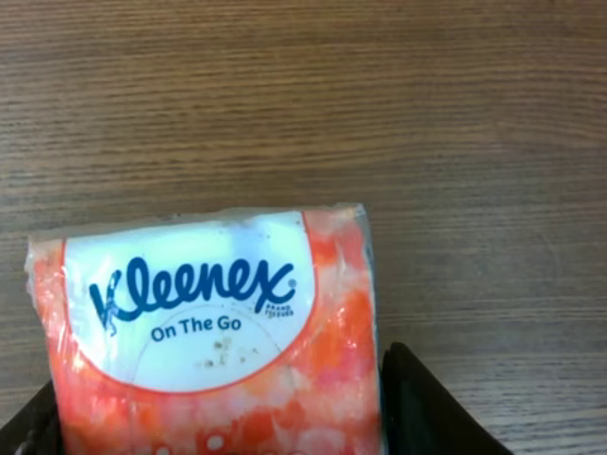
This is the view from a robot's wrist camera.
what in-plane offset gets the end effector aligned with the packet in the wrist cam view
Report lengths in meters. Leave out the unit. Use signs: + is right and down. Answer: -0.006, -0.032
